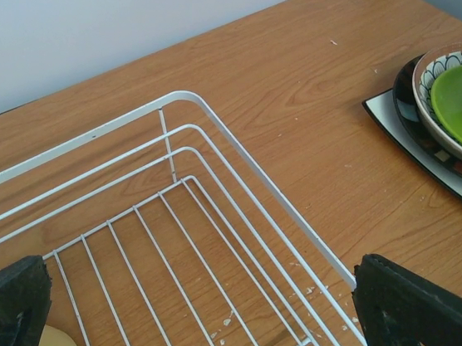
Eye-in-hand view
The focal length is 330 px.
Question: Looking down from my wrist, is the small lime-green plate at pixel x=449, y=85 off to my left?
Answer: no

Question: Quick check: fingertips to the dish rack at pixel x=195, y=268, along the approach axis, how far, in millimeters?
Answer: The remaining forward travel before the fingers are even with the dish rack at pixel x=195, y=268 is 169 mm.

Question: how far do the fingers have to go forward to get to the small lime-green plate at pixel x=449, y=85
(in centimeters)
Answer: The gripper's remaining advance to be level with the small lime-green plate at pixel x=449, y=85 is 30.9 cm.

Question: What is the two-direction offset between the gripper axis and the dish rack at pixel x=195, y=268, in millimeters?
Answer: To center the dish rack at pixel x=195, y=268 on the tool axis, the gripper moves 4 mm left and 159 mm down.

